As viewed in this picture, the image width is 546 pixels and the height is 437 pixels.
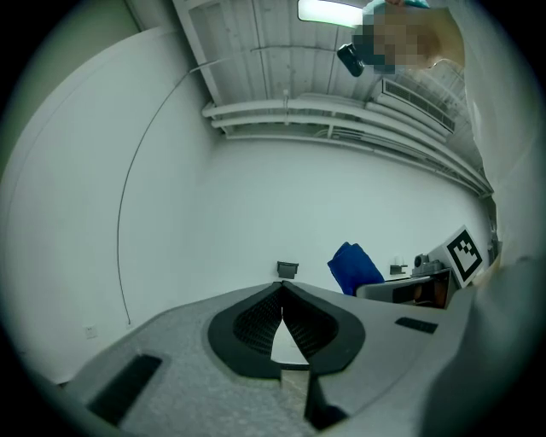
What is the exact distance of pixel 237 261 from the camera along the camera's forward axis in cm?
113.6

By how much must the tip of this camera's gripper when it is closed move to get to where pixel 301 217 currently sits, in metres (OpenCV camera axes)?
(0.239, -0.062, 1.098)

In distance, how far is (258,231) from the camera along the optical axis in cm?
119.8

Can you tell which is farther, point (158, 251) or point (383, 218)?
point (383, 218)

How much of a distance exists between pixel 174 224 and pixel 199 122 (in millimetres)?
1159

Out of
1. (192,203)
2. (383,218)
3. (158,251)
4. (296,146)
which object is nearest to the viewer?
(158,251)

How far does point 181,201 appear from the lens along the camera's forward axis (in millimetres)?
1140

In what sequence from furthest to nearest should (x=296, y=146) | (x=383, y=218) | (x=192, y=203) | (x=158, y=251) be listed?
1. (x=296, y=146)
2. (x=192, y=203)
3. (x=383, y=218)
4. (x=158, y=251)

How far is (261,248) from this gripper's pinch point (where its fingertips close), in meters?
1.077

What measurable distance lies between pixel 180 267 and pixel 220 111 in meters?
1.744

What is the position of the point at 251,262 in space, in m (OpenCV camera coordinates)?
(-0.222, 0.405, 1.126)

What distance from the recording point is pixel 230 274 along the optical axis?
1.107 meters

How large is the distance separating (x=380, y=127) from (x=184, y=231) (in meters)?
2.527

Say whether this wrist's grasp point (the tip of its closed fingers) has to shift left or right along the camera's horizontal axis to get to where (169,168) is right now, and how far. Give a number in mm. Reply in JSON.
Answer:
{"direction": "left", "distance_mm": 968}

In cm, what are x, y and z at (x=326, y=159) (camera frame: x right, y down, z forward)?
(59.1, -68.9, 137.2)

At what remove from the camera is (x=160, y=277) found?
0.894m

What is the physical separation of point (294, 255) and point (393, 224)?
114.0 cm

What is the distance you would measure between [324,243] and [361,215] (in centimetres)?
49.7

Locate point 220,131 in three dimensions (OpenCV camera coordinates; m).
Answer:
(-0.806, -1.264, 1.596)

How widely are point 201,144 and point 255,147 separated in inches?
25.83

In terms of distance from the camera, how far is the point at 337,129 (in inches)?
50.16

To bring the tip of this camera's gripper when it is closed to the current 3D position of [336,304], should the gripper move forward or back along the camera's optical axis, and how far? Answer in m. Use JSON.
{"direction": "back", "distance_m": 0.045}

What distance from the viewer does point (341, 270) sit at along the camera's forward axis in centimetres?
18.5

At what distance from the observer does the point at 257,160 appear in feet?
4.686

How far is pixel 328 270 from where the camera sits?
105.7 centimetres

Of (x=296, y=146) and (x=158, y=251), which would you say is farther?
(x=296, y=146)
